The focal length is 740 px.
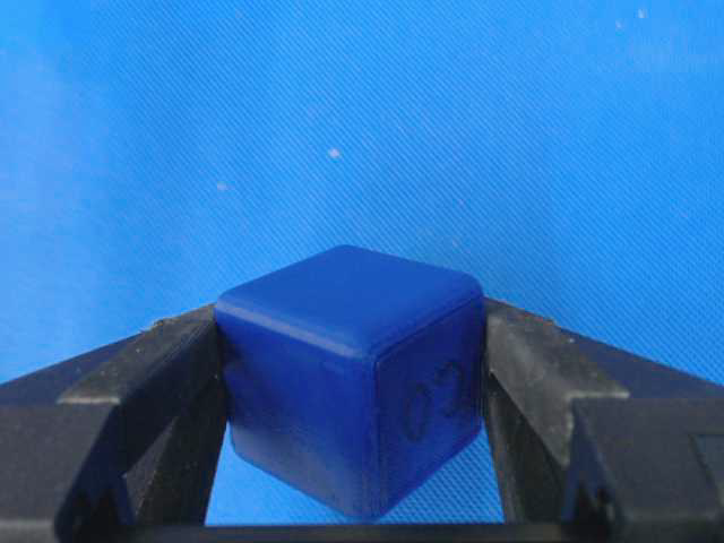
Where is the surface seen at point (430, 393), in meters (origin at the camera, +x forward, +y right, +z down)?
(0.134, 0.013, 0.020)

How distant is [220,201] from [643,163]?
11.4 centimetres

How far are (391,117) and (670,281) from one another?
8.5 centimetres

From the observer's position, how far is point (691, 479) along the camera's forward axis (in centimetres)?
7.4

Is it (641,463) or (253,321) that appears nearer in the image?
(641,463)

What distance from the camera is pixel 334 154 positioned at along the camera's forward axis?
202mm

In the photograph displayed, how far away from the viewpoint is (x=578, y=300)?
7.43 inches

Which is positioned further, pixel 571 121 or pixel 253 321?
pixel 571 121

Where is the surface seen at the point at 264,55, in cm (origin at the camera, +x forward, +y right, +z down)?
(21.1, -2.7, -6.4)

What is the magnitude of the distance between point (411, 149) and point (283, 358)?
0.295 ft

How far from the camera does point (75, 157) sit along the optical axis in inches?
8.28

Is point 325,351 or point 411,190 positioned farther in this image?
point 411,190

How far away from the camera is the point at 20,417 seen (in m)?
0.084

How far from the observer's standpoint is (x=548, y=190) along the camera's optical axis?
0.196 metres

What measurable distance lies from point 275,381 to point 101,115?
0.118 meters

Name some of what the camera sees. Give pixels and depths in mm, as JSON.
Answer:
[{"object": "blue block", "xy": [351, 375], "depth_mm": 120}]

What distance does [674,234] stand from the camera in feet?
0.625

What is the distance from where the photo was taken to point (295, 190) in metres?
0.202
